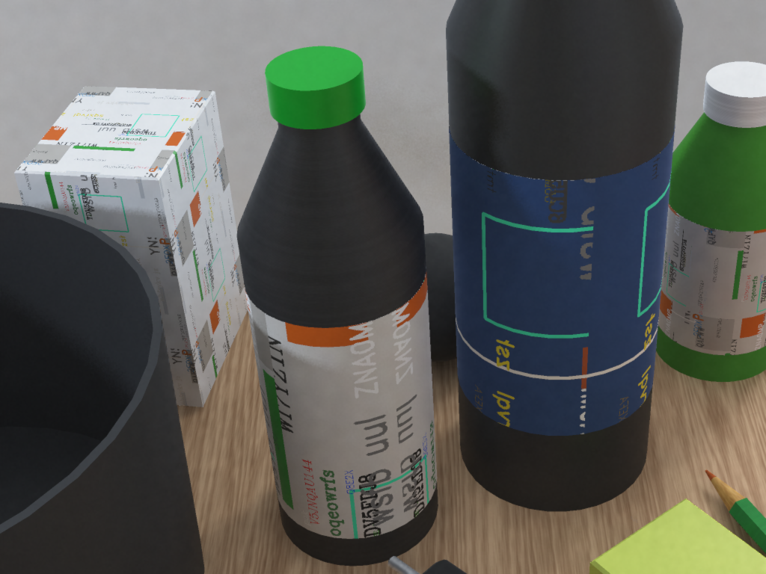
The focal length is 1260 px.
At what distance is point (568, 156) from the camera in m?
0.395

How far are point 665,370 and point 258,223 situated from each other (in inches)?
8.98

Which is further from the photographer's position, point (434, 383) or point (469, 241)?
point (434, 383)

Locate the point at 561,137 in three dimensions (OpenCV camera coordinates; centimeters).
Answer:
(5.5, -4.6, 39.1)

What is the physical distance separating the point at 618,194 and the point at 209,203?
0.201m

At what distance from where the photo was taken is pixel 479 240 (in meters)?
0.431

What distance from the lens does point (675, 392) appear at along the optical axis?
0.540 meters

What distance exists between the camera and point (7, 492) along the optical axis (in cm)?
51.0

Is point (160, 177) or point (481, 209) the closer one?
point (481, 209)

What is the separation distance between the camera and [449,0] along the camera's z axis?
0.747m

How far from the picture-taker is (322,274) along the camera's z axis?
15.53 inches

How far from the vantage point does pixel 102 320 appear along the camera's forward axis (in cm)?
48.3

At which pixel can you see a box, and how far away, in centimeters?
(154, 210), 49.0 centimeters

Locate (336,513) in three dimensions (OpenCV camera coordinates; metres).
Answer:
(-0.017, 0.082, 0.457)

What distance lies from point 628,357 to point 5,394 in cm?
26.0

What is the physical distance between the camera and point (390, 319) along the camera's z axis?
41.1 cm

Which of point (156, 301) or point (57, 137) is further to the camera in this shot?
point (57, 137)

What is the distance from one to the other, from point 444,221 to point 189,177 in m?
0.347
